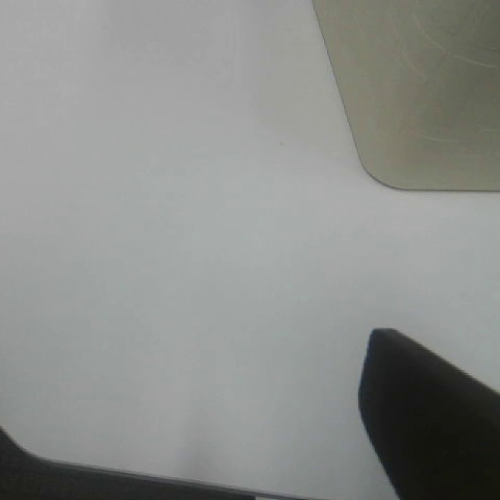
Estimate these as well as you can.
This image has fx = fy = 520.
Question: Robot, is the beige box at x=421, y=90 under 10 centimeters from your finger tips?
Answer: No

